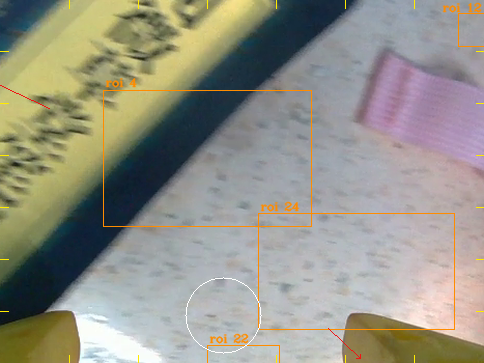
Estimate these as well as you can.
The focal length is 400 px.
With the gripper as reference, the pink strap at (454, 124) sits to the right.
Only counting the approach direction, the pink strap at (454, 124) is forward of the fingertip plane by 7.4 centimetres.
